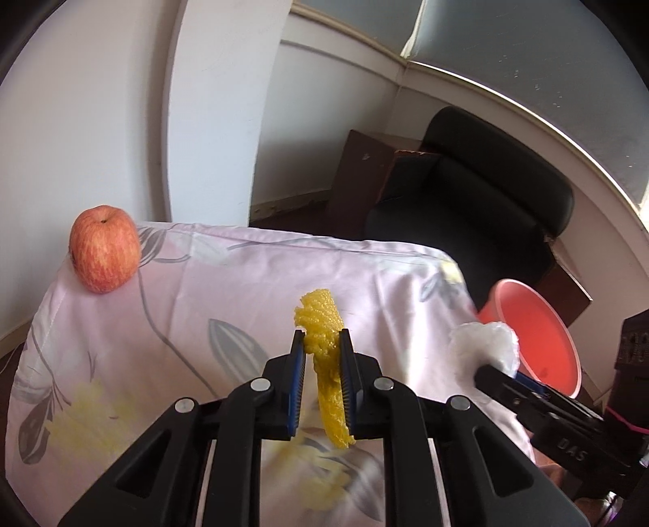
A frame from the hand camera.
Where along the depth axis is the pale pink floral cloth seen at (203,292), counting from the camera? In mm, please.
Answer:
Maybe 214 mm.
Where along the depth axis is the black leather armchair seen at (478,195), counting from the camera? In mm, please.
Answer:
Maybe 878 mm.
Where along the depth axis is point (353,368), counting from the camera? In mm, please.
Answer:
Maybe 88 mm.
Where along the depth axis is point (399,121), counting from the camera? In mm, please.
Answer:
Maybe 1256 mm.
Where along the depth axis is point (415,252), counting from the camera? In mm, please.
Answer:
Maybe 327 mm.
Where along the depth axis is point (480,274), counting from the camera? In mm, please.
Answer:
Maybe 641 mm.
